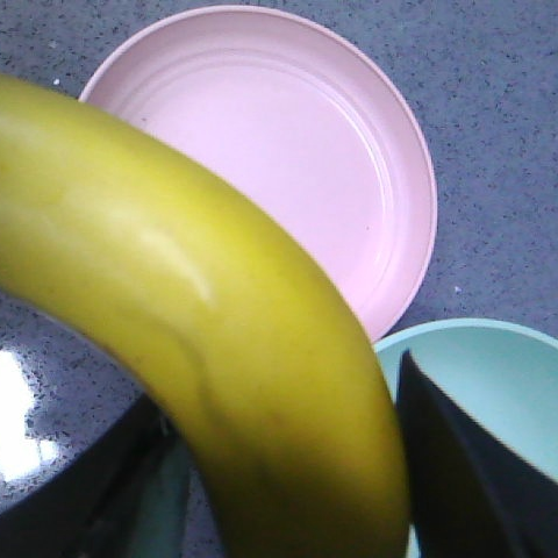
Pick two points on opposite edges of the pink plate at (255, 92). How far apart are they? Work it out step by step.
Actual size ≈ 18.6 cm
Edges: (157, 23), (431, 249)
Apparent size = sqrt((431 - 157)^2 + (249 - 23)^2) = 355 px
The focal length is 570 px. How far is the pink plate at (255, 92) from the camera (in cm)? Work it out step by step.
Distance = focal length * actual size / apparent size = 570 * 18.6 / 355 = 29.9 cm
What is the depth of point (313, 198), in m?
0.326
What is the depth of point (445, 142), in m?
0.363
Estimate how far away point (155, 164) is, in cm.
9.4
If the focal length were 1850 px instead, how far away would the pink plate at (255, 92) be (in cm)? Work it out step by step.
Distance = focal length * actual size / apparent size = 1850 * 18.6 / 355 = 96.9 cm
